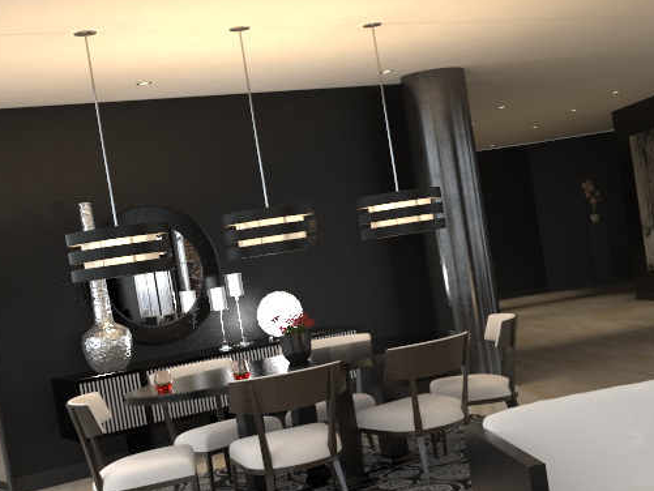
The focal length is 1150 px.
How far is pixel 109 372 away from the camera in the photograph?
826 cm

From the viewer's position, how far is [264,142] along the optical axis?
9.51 m

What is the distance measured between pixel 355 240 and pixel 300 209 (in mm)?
3240

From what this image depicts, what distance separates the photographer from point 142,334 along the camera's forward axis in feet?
29.1

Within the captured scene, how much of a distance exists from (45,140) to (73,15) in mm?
2882

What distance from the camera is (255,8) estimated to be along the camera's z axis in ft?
20.8

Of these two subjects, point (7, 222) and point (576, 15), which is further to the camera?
point (7, 222)

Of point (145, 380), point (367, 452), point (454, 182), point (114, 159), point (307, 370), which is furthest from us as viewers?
point (454, 182)

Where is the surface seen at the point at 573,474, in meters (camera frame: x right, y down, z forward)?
(0.79, 0.73, 3.60)

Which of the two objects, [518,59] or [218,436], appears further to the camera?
[518,59]

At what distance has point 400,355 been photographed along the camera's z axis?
6.33 m

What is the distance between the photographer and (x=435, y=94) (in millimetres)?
9549

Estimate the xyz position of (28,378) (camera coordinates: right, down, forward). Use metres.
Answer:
(-2.12, 0.95, 8.50)

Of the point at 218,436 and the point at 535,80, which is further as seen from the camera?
the point at 535,80

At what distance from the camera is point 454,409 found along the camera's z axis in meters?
6.54

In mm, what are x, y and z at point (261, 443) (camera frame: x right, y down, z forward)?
(-331, 1017, 5956)

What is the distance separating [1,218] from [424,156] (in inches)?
132

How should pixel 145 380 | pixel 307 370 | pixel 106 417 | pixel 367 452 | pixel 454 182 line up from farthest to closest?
1. pixel 454 182
2. pixel 145 380
3. pixel 367 452
4. pixel 106 417
5. pixel 307 370

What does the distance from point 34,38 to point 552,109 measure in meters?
9.40

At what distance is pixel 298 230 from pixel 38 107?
2982 millimetres

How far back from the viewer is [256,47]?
7511 millimetres

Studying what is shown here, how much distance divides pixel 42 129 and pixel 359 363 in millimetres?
3570

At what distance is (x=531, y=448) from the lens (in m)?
3.60
